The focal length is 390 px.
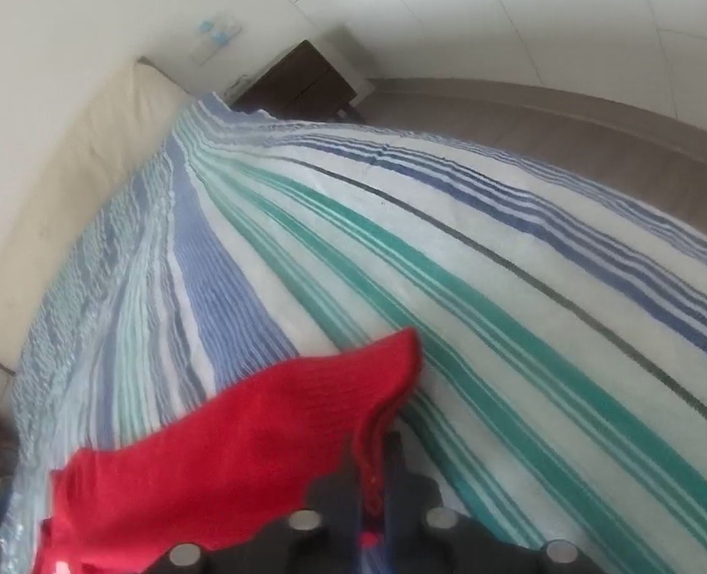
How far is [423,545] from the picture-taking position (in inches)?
2.51

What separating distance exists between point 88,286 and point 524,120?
155.6 centimetres

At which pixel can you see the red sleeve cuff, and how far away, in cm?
[365, 391], 13.1 cm

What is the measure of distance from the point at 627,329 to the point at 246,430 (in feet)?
0.495

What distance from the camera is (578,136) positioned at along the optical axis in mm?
820

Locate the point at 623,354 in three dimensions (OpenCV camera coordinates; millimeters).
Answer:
(74, 16, 86)

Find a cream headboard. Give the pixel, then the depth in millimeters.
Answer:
(76, 176), 1285 millimeters

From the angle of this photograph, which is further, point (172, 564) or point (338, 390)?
point (338, 390)

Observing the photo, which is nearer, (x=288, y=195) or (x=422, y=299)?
(x=422, y=299)

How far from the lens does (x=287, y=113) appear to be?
1428mm

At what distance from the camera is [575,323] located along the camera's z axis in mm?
99

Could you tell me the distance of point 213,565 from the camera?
0.059 m

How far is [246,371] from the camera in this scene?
189 mm

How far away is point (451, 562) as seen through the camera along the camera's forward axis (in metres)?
0.057

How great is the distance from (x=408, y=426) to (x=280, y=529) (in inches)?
2.36

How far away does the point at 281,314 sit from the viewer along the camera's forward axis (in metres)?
0.192

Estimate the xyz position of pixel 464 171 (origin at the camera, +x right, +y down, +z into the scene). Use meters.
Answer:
(0.049, -0.053, 0.165)

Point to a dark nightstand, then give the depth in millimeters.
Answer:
(300,81), 1380 millimeters

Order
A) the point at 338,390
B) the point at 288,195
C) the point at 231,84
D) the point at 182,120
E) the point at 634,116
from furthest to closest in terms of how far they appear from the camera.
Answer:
the point at 231,84 > the point at 182,120 > the point at 634,116 > the point at 288,195 > the point at 338,390

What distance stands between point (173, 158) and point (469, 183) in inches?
48.79
